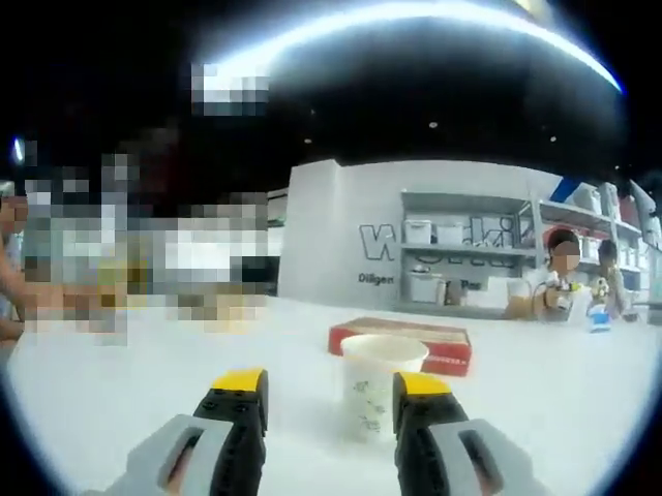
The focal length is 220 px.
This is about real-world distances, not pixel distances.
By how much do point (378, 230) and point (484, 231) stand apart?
4.769 feet

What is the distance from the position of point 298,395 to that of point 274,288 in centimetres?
310.0

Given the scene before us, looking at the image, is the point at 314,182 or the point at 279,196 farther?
the point at 279,196

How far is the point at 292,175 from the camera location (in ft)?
10.246

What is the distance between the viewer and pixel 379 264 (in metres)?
2.778

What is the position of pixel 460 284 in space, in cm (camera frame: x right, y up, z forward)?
(161.0, -19.9, 233.0)

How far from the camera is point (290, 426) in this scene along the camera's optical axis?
145 millimetres

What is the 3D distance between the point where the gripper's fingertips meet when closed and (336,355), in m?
0.230

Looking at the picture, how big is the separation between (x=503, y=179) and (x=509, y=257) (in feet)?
3.659

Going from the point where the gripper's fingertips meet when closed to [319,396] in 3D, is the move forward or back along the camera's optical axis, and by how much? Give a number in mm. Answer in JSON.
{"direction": "forward", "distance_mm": 77}

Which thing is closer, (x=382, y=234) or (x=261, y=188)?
(x=382, y=234)

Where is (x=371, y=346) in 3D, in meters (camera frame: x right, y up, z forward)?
(0.038, -0.071, 0.186)

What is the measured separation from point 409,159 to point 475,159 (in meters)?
1.010

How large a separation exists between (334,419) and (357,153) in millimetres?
3179

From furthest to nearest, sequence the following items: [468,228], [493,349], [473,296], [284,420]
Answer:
[468,228]
[473,296]
[493,349]
[284,420]

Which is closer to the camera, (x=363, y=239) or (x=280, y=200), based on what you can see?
(x=363, y=239)

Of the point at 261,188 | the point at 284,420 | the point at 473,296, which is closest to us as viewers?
the point at 284,420

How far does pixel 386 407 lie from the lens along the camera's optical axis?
0.131 metres

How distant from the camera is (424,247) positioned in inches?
76.79

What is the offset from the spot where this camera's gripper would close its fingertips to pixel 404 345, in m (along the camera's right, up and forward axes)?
(0.056, -0.014, 0.051)

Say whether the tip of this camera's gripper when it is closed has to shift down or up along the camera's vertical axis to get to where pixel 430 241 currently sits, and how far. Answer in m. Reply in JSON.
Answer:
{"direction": "up", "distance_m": 0.335}

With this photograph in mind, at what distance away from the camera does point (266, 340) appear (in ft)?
1.270

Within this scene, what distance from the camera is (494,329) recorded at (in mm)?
533

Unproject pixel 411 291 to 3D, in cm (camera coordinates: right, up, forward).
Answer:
(79.7, -23.0, 202.8)

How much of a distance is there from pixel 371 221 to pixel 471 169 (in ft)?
5.432

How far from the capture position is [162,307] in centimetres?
49.6

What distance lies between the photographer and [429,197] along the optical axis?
2.085m
